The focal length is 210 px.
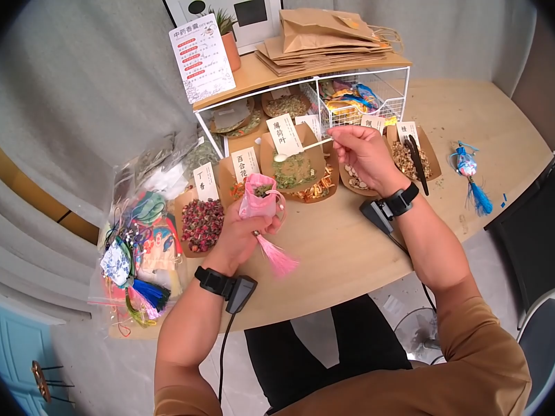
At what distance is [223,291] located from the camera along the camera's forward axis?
0.330 m

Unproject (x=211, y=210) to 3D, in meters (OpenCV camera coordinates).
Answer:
(-0.137, 0.005, 0.429)

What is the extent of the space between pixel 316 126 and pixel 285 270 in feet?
1.049

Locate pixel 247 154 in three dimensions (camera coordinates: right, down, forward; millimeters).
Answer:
(-69, -124, 477)

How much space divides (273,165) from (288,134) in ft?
0.269

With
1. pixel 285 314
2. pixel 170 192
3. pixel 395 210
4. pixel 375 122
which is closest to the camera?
pixel 395 210

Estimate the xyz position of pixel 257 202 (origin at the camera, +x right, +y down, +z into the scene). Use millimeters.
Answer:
(-29, -8, 306)

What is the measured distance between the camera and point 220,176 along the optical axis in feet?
1.495

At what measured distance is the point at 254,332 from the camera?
532mm

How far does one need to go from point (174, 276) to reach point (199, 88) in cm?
38.2

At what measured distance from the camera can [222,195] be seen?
44.3 centimetres

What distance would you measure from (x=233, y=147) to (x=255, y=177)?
0.203m

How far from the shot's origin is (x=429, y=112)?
496 mm

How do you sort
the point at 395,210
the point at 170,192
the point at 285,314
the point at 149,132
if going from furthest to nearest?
1. the point at 149,132
2. the point at 170,192
3. the point at 285,314
4. the point at 395,210

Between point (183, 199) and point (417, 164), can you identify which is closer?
point (417, 164)

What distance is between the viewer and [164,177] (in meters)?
0.519

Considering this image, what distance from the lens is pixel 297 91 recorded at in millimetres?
564

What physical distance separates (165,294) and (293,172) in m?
0.363

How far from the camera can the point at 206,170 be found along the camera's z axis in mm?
456

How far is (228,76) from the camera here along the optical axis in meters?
0.346

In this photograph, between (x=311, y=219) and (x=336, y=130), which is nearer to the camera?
(x=336, y=130)

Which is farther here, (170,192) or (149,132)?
(149,132)

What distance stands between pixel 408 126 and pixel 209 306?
593 millimetres
